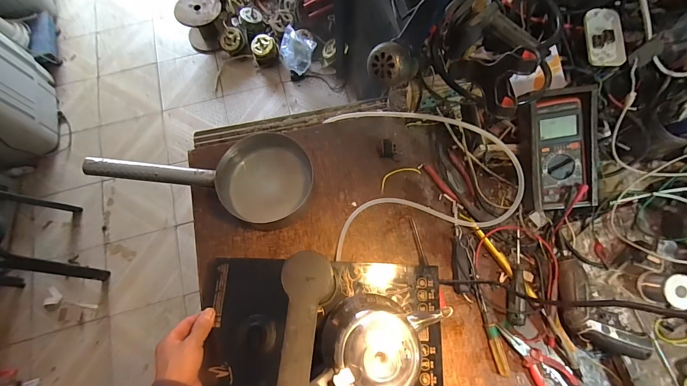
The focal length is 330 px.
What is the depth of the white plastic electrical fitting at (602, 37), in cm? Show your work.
Endpoints: (600, 8), (608, 66)
True size ≈ 11.0 cm
Size in pixels = sqrt((608 - 600)^2 + (66 - 8)^2) = 59 px
Depth = focal length * true size / size in pixels = 330 * 11.0 / 59 = 61.5 cm
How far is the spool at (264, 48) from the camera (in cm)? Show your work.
Endpoints: (264, 34), (264, 66)
True size ≈ 16.4 cm
Size in pixels = 66 - 34 = 32 px
Depth = focal length * true size / size in pixels = 330 * 16.4 / 32 = 169.1 cm
